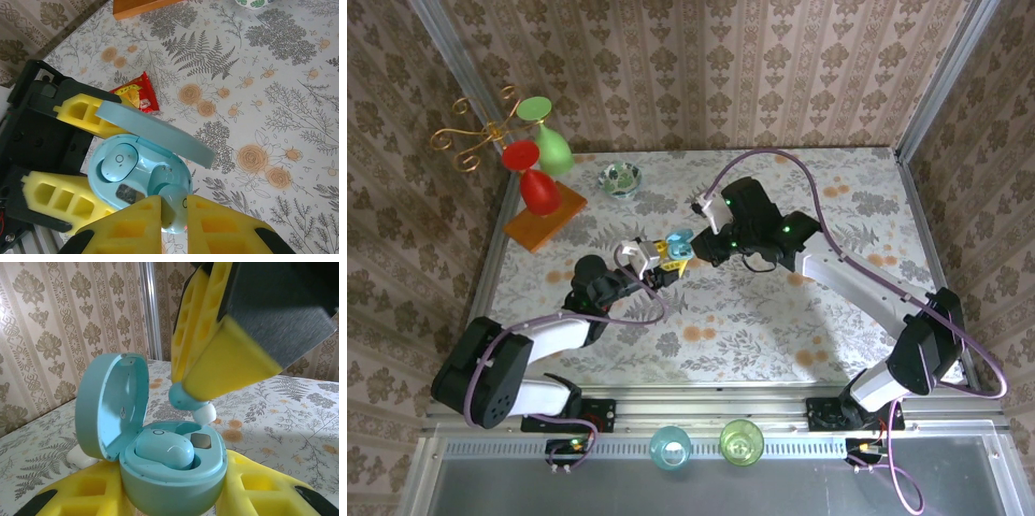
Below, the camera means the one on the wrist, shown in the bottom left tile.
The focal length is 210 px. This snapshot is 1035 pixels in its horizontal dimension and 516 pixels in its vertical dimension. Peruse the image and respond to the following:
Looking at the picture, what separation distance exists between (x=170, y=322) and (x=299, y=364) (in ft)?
1.583

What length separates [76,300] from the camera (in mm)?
574

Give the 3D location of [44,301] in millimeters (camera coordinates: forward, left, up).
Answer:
(502, 311, 215)

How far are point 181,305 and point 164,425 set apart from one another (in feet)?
0.234

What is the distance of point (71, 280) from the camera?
55.0 centimetres

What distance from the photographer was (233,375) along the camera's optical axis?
8.7cm

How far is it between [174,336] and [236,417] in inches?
14.71

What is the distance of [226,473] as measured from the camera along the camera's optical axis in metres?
0.069

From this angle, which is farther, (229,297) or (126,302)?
(126,302)

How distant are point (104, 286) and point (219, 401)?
50.2 cm

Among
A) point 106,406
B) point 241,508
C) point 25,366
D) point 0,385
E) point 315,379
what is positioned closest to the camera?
point 241,508

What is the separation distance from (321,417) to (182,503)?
19.18 inches

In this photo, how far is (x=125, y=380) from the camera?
94mm

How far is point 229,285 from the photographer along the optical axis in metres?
0.075

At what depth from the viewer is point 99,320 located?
2.133ft

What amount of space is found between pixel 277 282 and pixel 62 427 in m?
0.507

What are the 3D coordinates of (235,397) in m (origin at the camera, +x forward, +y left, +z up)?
(0.538, -0.167, -0.021)

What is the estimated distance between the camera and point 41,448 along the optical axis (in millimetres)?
408

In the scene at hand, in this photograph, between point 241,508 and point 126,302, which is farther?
point 126,302

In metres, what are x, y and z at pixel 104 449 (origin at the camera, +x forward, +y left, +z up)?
(0.064, 0.021, -0.019)

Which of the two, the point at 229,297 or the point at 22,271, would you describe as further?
the point at 22,271

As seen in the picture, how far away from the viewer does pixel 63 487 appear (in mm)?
62

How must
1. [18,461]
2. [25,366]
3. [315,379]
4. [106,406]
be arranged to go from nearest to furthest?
[106,406], [18,461], [25,366], [315,379]
